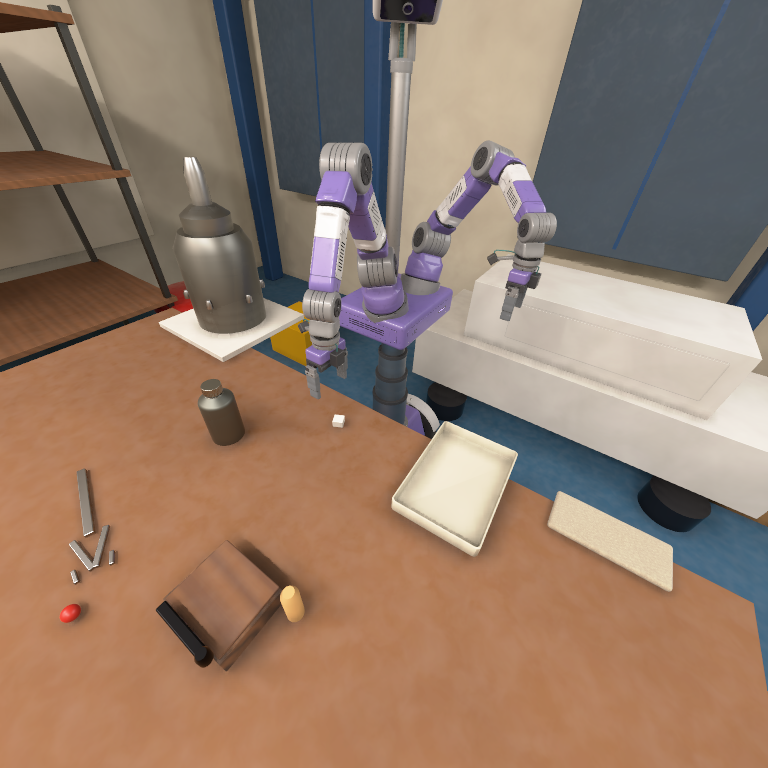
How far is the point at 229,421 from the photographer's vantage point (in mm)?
871

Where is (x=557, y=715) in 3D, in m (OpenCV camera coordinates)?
(0.271, 0.518, 0.532)

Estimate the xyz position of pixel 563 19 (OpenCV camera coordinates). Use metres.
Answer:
(0.926, -1.879, 1.756)

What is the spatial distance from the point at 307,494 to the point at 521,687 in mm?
534

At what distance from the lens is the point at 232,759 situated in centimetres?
48.4

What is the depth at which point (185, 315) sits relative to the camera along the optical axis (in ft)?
4.592

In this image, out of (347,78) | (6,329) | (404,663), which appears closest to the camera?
(404,663)

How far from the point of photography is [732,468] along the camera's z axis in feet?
4.992

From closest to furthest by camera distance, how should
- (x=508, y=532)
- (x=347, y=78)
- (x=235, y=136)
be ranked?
(x=508, y=532)
(x=347, y=78)
(x=235, y=136)

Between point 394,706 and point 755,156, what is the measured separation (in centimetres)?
241.0

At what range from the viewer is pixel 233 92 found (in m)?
2.824

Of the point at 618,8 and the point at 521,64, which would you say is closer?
the point at 618,8

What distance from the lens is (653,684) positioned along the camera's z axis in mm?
565

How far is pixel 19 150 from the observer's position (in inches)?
87.63

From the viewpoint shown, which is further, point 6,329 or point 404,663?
point 6,329

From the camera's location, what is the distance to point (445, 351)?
2.087 m

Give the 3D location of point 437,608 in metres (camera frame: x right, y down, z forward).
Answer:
(0.100, 0.421, 0.639)

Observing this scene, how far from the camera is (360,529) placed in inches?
29.56

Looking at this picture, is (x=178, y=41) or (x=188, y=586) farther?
(x=178, y=41)

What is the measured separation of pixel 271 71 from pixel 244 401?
288.4 centimetres

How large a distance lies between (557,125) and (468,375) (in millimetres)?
1412

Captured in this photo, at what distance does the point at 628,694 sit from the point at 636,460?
1.507 metres

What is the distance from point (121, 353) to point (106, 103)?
258.8cm
